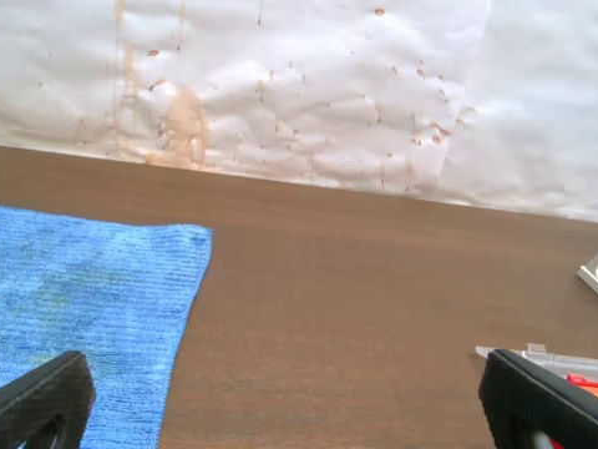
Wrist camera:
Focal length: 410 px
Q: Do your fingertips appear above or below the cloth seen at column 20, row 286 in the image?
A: below
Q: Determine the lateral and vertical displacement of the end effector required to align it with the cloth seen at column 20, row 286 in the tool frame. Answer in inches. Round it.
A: 9 to the left / 5 down
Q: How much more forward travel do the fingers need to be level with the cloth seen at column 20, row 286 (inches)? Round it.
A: 8
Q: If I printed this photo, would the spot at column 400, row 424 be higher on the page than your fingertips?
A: no
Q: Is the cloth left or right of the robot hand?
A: left
